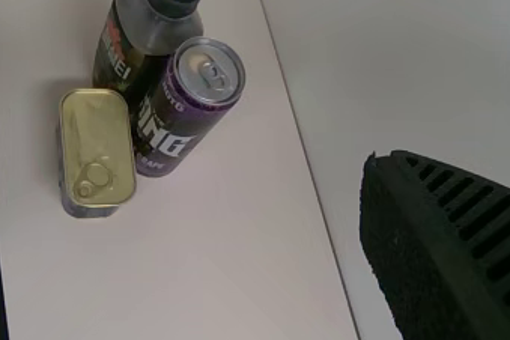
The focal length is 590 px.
estimated width of the can at 200,83 - 51 millimetres.
Euclidean distance the can at 200,83 to the bottle at 154,18 - 64 millimetres.
camera range to the bottle at 154,18 - 432 millimetres.
